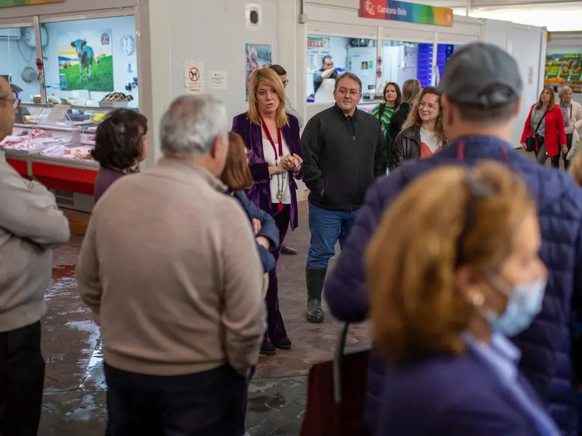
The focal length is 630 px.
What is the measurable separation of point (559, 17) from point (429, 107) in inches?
735

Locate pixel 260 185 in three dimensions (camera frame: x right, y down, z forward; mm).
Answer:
(-198, -210, 4090)

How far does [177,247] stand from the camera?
6.05 ft

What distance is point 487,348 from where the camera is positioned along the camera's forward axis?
107 cm

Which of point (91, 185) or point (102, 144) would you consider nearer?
point (102, 144)

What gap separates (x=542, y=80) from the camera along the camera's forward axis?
54.7 ft

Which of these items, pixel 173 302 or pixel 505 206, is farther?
pixel 173 302

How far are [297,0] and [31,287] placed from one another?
661 centimetres

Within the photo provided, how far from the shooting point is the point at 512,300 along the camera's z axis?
3.58ft

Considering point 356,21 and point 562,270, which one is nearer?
point 562,270

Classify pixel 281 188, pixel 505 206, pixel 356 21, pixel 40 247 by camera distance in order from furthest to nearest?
pixel 356 21 → pixel 281 188 → pixel 40 247 → pixel 505 206

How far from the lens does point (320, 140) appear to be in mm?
4517

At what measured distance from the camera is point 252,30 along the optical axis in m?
7.56

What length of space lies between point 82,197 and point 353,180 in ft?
13.1

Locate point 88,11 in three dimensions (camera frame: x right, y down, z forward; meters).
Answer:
(-2.26, -2.30, 7.09)

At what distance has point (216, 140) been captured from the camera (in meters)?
2.02

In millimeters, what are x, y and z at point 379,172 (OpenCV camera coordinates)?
(664, -340, 4748)

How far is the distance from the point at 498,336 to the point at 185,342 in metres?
1.09

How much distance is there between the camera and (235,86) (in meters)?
7.43

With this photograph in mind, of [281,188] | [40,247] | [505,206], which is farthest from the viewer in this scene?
[281,188]

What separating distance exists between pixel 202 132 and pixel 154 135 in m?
4.63

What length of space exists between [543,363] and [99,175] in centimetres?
199

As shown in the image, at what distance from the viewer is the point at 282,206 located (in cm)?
421
